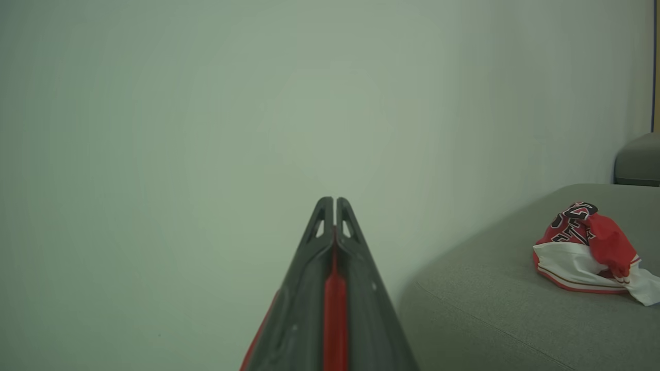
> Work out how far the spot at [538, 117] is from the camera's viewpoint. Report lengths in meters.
approx. 0.803m
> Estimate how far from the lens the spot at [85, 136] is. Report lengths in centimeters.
approx. 33.3cm
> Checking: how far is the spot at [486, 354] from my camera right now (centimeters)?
approx. 44.5cm
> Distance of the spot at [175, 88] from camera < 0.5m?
yep
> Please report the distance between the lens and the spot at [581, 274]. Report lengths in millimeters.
approx. 435mm
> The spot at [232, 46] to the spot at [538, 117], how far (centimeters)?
approx. 93.3cm
